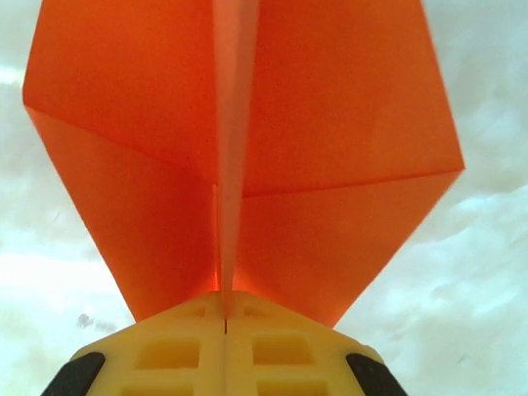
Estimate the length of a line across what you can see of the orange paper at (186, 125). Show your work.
Actual size: about 14.0 cm
Endpoints: (36, 125), (453, 125)
Apparent size = 453 - 36 = 417 px
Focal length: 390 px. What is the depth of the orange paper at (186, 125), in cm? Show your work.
Distance = focal length * actual size / apparent size = 390 * 14.0 / 417 = 13.1 cm
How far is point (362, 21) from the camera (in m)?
0.124
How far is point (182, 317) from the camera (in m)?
0.076
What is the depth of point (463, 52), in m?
0.130
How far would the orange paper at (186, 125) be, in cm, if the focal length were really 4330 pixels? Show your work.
Distance = focal length * actual size / apparent size = 4330 * 14.0 / 417 = 145.4 cm
